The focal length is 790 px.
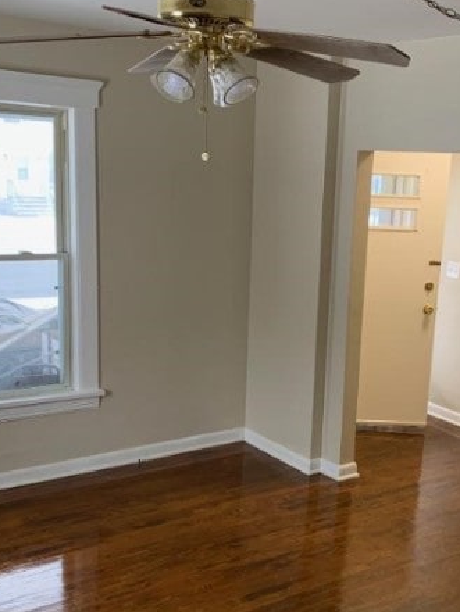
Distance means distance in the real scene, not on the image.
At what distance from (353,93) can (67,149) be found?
1.61 m

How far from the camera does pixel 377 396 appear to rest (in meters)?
5.60

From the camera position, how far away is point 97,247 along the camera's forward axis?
15.1 feet

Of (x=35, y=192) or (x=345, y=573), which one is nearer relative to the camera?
(x=345, y=573)

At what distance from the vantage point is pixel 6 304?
4.49 metres

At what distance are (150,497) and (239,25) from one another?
2.99m

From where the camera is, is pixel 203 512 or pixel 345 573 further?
pixel 203 512

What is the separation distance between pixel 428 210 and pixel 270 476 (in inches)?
83.1

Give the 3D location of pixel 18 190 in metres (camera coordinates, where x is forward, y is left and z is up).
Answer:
(4.43, 1.14, 0.62)

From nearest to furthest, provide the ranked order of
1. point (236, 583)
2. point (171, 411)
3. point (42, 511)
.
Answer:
point (236, 583) < point (42, 511) < point (171, 411)

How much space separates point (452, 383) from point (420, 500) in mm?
1682

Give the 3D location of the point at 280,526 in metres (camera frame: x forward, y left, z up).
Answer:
(4.09, -0.26, -1.17)

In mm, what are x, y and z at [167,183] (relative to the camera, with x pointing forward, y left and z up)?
(4798, 365, 719)

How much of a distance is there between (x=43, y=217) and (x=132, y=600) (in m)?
2.20

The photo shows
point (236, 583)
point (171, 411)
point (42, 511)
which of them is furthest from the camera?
point (171, 411)

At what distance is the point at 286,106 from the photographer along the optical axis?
15.9 ft

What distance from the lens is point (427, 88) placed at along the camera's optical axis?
3.99m

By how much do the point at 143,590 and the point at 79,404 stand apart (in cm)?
154

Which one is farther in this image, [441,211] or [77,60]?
[441,211]

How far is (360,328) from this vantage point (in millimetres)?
4662

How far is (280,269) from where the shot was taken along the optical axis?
4.97 metres

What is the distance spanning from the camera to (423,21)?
3.49m

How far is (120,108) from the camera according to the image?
15.0ft
